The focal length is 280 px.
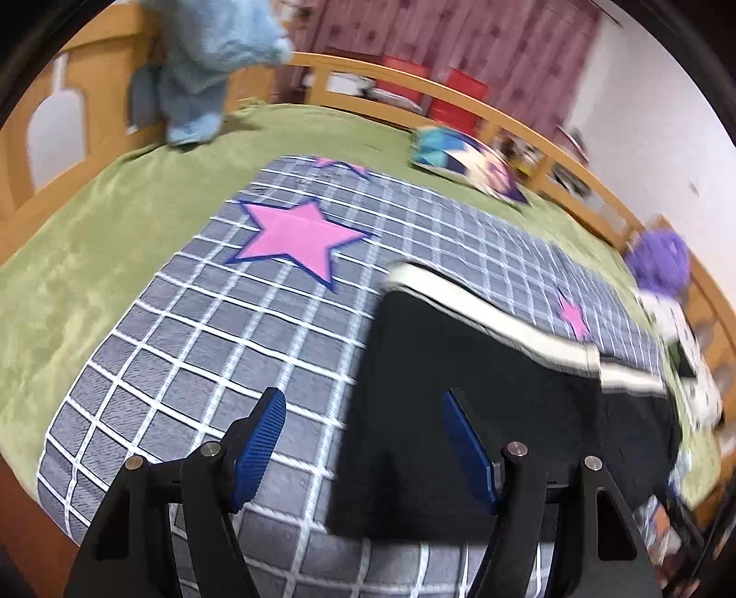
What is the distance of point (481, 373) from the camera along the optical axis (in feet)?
0.767

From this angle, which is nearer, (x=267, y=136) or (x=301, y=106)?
(x=267, y=136)

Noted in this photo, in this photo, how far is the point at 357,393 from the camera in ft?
0.675

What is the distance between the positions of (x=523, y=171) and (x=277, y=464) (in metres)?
1.927

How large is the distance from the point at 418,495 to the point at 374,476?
33 millimetres

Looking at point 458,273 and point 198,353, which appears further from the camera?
point 458,273

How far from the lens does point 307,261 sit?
30.2 cm

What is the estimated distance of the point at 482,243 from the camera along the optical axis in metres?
0.434

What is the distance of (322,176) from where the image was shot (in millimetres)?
432

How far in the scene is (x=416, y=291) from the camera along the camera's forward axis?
26.4cm

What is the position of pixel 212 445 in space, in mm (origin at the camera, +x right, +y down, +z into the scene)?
(-46, 38, 71)

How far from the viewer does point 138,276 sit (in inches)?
8.89

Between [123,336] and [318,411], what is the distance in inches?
7.21

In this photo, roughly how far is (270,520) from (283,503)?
0.015 m

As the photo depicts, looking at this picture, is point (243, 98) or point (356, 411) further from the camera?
point (243, 98)

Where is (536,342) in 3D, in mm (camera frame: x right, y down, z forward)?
(189, 25, 269)

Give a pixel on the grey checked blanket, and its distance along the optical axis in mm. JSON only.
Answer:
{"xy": [193, 350], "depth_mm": 197}

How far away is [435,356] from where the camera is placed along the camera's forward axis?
232mm
